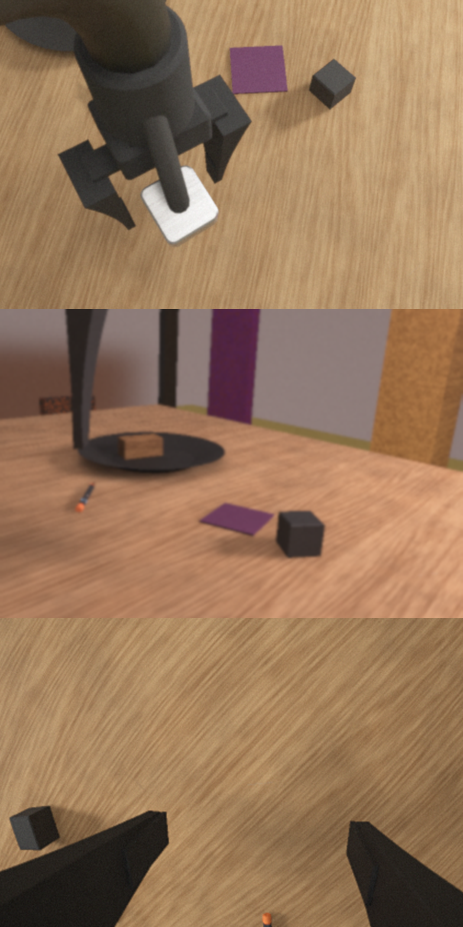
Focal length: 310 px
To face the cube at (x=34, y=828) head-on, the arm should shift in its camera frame down.
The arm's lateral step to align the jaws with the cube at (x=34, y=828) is 21.5cm to the left.
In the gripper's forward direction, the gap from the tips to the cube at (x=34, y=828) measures 7.9cm.
